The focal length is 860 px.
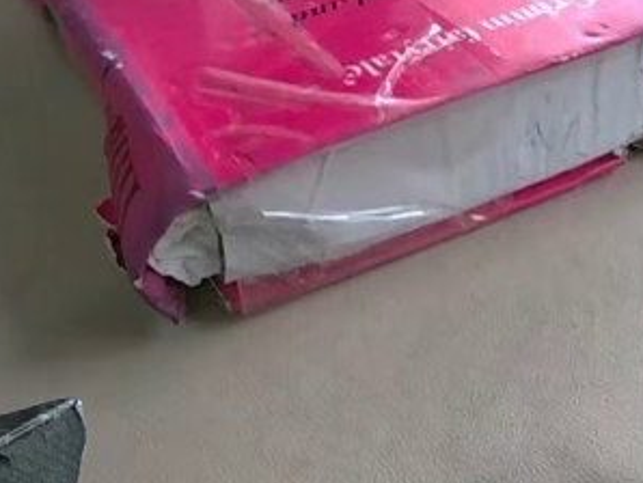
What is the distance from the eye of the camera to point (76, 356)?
0.129 meters

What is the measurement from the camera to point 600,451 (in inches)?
4.43

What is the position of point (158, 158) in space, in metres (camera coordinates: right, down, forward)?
(-0.023, -0.011, 0.120)

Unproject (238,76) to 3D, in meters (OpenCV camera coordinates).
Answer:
(-0.013, -0.025, 0.132)

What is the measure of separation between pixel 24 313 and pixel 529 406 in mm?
80

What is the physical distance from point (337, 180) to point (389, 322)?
0.024m

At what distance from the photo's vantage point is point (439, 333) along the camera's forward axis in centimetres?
13.0

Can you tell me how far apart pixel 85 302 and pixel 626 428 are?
8.5 cm

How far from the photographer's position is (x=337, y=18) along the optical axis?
0.142m

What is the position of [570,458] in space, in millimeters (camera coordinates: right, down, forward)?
(33, 29, 112)

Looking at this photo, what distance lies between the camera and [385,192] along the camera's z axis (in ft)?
0.428

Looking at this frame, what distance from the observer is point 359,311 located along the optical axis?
134mm

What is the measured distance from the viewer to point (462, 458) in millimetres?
113

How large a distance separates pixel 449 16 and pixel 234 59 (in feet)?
0.115

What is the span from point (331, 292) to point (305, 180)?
0.076 ft

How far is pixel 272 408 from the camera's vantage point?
0.121 metres

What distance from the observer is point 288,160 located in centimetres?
11.6

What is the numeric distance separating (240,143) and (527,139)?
0.048m
